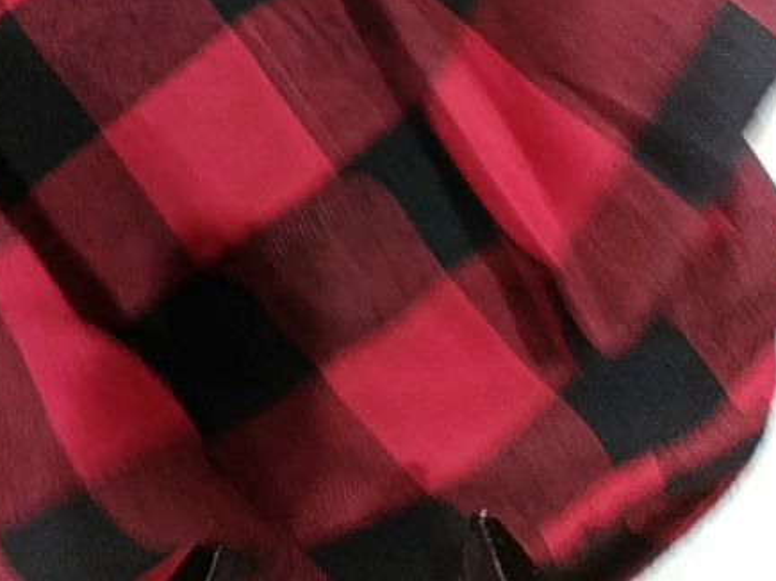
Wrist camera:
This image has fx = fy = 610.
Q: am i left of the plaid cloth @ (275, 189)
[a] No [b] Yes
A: a
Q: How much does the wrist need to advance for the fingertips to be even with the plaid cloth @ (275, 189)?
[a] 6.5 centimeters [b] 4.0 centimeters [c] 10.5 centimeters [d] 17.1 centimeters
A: a
